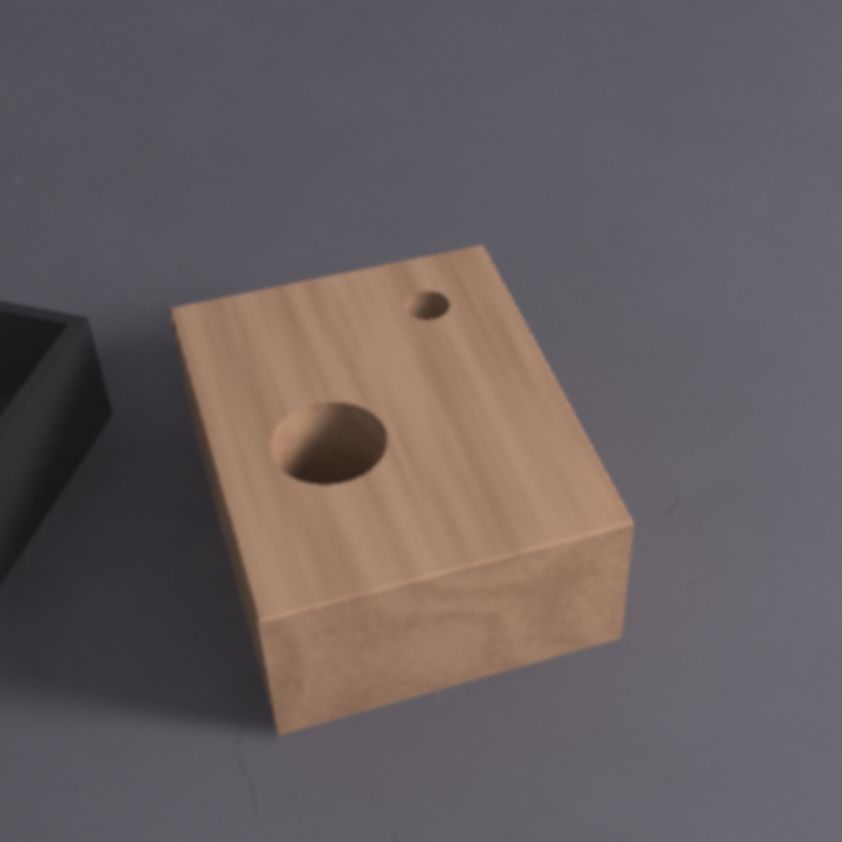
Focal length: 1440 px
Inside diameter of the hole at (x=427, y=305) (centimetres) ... 1
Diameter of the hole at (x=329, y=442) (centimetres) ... 3
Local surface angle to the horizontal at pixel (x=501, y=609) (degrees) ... 90
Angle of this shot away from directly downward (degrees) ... 45
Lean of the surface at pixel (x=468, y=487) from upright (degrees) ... 90
